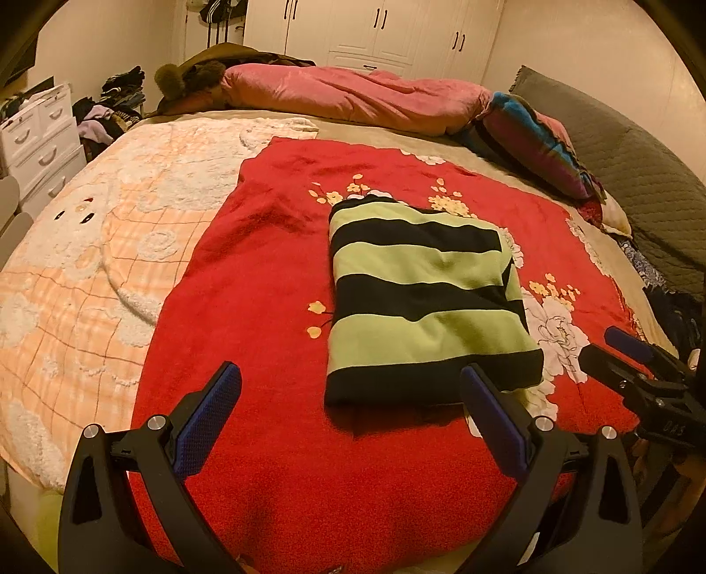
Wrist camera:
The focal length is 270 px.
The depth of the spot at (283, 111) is 73.6 cm.
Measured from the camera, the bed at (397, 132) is 75.8 cm away.
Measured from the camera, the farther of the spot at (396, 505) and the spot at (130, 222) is the spot at (130, 222).
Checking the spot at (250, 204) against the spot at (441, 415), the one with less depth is the spot at (441, 415).
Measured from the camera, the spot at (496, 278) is 23.9 cm away.
